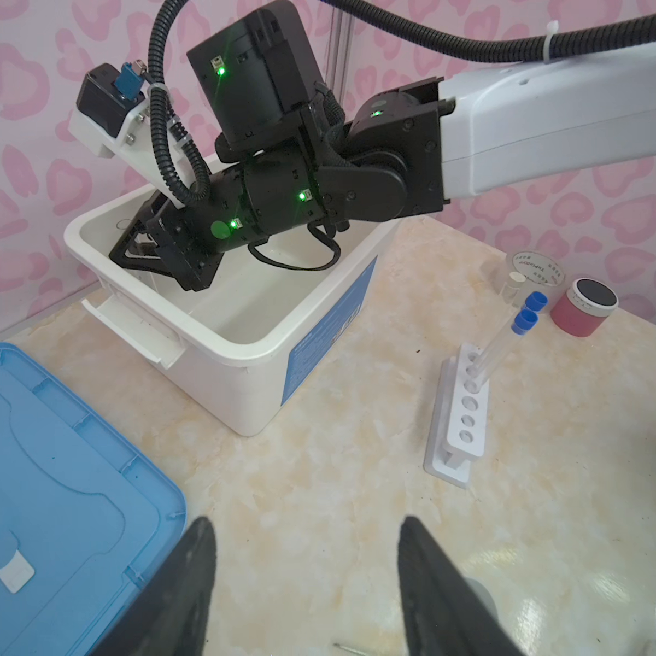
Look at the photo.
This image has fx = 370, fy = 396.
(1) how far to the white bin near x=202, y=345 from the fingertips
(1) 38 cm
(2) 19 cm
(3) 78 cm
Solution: (2) 19 cm
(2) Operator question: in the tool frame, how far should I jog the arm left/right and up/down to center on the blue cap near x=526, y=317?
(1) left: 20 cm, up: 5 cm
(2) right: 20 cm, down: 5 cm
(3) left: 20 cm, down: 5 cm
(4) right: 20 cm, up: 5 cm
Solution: (2) right: 20 cm, down: 5 cm
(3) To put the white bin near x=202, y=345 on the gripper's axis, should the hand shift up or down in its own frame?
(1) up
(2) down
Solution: (2) down
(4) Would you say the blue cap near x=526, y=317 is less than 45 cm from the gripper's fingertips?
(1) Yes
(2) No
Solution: (1) Yes
